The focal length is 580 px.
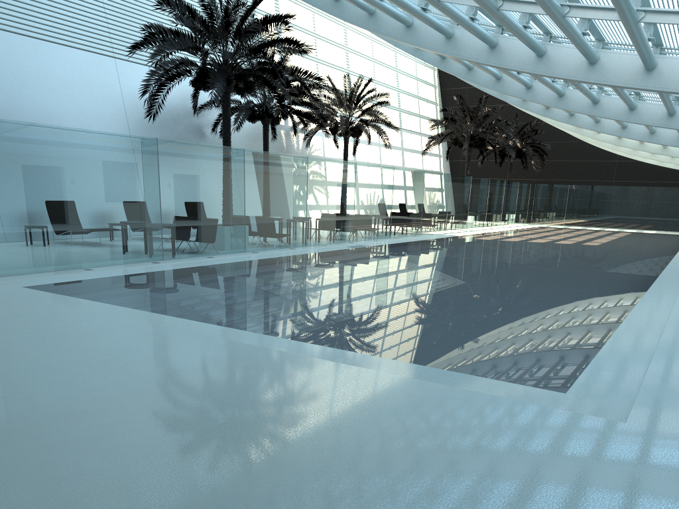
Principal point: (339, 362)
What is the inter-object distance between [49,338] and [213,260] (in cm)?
780

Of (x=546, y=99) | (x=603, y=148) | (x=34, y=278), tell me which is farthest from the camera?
(x=603, y=148)

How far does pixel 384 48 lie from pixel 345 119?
44.9ft

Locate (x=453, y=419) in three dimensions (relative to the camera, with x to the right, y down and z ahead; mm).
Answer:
(874, 442, 4420)

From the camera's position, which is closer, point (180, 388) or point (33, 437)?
point (33, 437)

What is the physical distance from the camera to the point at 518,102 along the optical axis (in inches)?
882

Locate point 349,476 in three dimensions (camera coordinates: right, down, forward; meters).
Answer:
(0.06, 0.69, 3.48)

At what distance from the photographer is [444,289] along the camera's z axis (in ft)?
35.6

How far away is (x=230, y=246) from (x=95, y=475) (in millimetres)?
12344

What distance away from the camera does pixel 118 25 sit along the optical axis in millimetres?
19358

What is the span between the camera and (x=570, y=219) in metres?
38.4

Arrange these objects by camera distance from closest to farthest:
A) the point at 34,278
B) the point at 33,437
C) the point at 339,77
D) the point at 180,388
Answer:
1. the point at 33,437
2. the point at 180,388
3. the point at 34,278
4. the point at 339,77

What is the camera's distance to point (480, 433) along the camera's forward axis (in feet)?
13.7

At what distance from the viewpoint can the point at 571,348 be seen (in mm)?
6876

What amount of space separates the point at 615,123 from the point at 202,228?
15.8m

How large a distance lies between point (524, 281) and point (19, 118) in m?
14.7

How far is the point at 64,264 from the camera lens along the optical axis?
1125cm

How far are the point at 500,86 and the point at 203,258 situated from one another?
10.2m

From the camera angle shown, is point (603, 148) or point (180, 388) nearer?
point (180, 388)

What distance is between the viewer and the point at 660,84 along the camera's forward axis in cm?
990

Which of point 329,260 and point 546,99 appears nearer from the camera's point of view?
point 329,260

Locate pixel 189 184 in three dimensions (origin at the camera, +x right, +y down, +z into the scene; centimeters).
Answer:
(-352, -416, 1354)

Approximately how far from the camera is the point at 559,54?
10598 millimetres
